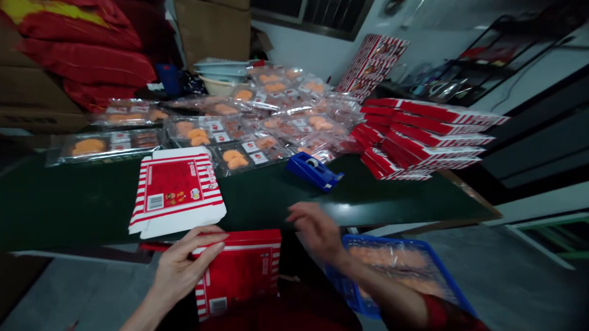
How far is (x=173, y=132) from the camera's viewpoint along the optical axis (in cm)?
44.8

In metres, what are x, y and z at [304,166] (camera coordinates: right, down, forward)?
(0.023, 0.004, 0.419)

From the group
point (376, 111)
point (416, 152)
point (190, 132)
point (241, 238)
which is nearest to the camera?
point (241, 238)

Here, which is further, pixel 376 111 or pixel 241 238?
pixel 376 111

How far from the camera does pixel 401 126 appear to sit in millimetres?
446

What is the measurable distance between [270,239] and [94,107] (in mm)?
1476

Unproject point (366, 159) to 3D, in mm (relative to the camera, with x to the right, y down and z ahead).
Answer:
(248, -28, 582)

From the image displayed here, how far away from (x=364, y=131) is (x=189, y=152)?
58.6 centimetres

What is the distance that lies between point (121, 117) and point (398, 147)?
0.84 metres

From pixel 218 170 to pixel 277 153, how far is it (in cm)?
18.5

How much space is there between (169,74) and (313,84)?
2.095ft

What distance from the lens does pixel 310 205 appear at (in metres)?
0.26

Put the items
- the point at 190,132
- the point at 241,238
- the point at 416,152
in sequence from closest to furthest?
the point at 241,238 → the point at 416,152 → the point at 190,132

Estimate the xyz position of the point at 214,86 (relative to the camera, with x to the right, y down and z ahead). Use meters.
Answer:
(-0.383, -0.499, 0.709)

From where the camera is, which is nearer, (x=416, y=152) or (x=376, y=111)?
(x=416, y=152)

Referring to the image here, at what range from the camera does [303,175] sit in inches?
16.95

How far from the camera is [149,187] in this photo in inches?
11.87

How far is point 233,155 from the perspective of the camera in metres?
0.43

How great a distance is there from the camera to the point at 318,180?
421 mm

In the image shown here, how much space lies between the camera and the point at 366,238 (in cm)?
86.8

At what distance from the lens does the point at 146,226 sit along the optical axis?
247 millimetres

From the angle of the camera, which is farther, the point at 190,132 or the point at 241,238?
the point at 190,132

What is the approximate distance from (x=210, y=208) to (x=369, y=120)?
579mm
